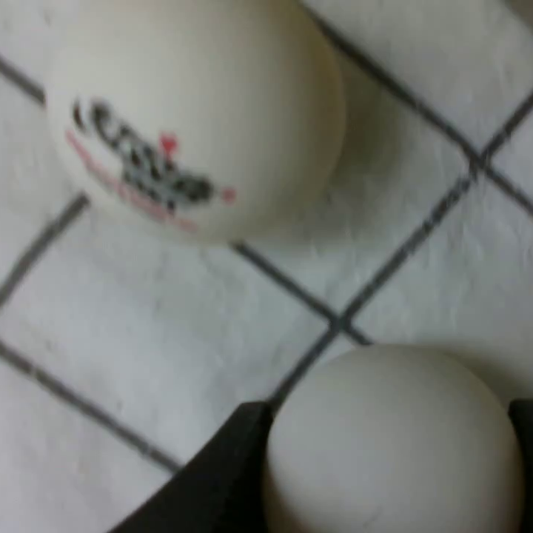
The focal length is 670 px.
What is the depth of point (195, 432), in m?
0.119
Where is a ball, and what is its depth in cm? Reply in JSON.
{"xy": [194, 91], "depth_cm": 7.9}
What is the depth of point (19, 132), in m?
0.110
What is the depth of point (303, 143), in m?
0.086
